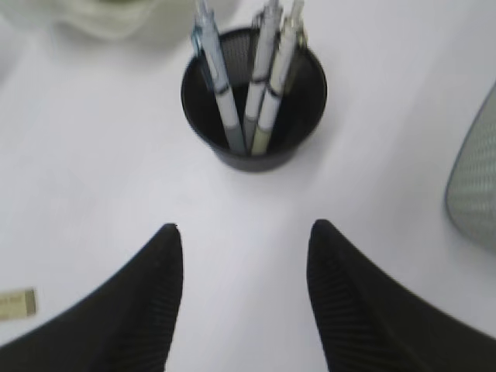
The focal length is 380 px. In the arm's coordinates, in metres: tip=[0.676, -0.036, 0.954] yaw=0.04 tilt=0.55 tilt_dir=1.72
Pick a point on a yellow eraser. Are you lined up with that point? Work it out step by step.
Yellow eraser: pixel (18, 304)
Where the gripper would land: (257, 231)
Gap right in the image ≈ -0.183 m
Gap up in the image ≈ -0.054 m
Image right, in the arm's axes = (cos(yaw), sin(yaw)) = (cos(0.04), sin(0.04)) = (0.999, 0.040)
Image up, in the arm's axes = (-sin(yaw), cos(yaw)) = (-0.040, 0.999)
Move = gap right × image right + gap up × image up = -0.183 × (0.999, 0.040) + (-0.054) × (-0.040, 0.999) = (-0.181, -0.061) m
Goal = tip + move = (0.676, -0.036) + (-0.181, -0.061) = (0.495, -0.097) m
Distance to move = √((-0.181)² + (-0.061)²) = 0.191 m
Lined up (within 0.02 m)? 0.191 ≥ 0.02, so no
